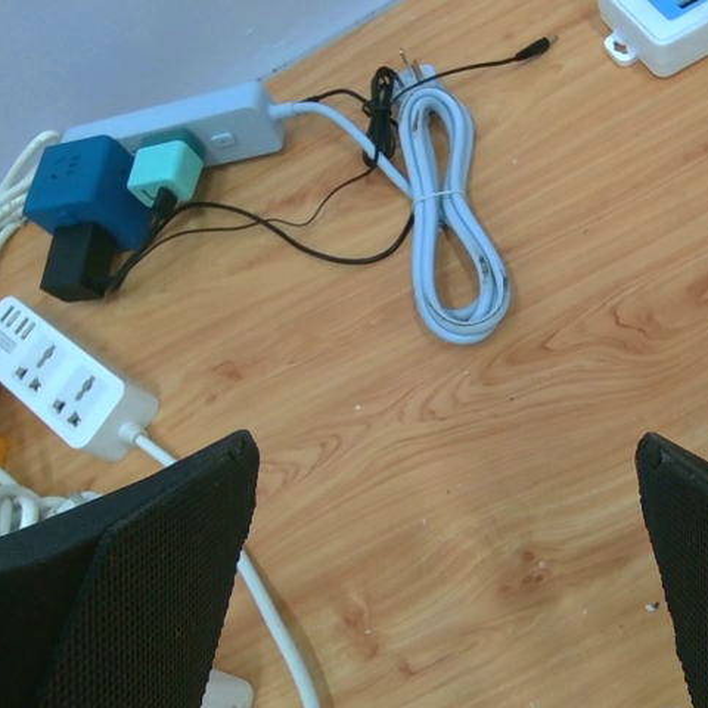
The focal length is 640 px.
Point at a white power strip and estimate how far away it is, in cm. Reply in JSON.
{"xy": [84, 401], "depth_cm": 39.0}
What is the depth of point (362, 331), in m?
0.386
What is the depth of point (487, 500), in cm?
32.1
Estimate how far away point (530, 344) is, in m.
0.348
